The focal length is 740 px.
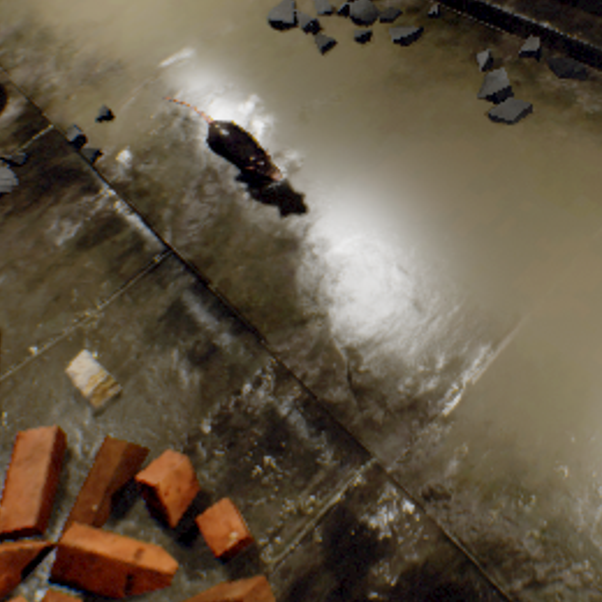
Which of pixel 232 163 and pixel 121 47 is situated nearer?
pixel 232 163

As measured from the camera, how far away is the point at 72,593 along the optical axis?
2349mm

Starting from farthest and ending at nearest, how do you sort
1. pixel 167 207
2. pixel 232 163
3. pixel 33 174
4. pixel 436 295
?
pixel 33 174, pixel 167 207, pixel 232 163, pixel 436 295

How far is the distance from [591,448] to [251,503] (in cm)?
99

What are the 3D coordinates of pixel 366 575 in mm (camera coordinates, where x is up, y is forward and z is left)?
(-693, 2086, -196)

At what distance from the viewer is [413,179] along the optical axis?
285 centimetres

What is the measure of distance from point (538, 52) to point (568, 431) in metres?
1.59

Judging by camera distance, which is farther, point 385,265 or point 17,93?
point 17,93

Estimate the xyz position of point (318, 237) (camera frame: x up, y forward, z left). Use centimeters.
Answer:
(26, 292, -8)

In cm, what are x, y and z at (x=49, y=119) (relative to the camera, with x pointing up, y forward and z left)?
(99, 414, 127)

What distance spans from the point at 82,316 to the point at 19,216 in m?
0.77

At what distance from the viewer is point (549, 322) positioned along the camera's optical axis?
2.31 meters

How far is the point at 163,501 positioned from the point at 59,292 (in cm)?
114

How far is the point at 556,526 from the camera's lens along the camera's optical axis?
204cm

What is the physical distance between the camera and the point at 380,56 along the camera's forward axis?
10.8ft

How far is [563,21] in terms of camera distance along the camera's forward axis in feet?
9.01

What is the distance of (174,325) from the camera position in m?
2.83

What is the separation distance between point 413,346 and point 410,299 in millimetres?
177

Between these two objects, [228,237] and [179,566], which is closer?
[179,566]

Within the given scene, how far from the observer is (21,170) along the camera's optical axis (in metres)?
3.73

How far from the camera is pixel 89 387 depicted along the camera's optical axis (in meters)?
2.72

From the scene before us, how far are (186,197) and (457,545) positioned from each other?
1924 millimetres

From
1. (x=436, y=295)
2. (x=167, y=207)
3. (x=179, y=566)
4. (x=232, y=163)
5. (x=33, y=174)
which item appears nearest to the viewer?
(x=179, y=566)
